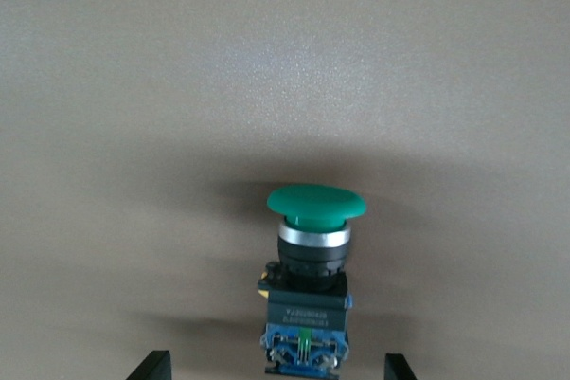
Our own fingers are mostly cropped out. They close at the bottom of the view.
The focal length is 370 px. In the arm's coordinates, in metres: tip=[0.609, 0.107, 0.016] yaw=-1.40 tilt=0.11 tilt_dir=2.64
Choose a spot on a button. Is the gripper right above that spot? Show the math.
Button: at (309, 275)
Spot straight below the gripper: (281, 362)
Gap right in the image: about 0.014 m
Gap up in the image: about 0.044 m
Image right, in the arm's axes = (cos(yaw), sin(yaw)) = (cos(-1.40), sin(-1.40)) = (0.170, -0.985)
Image up, in the arm's axes = (-sin(yaw), cos(yaw)) = (0.985, 0.170)
Move = gap right * image right + gap up * image up = 0.014 * (0.170, -0.985) + 0.044 * (0.985, 0.170) = (0.046, -0.006) m
New position = tip + move = (0.609, 0.107) + (0.046, -0.006) = (0.655, 0.101) m
Length of the move = sqrt(0.046^2 + (-0.006)^2) = 0.046 m
Lined up (within 0.02 m)? 0.046 >= 0.02, so no
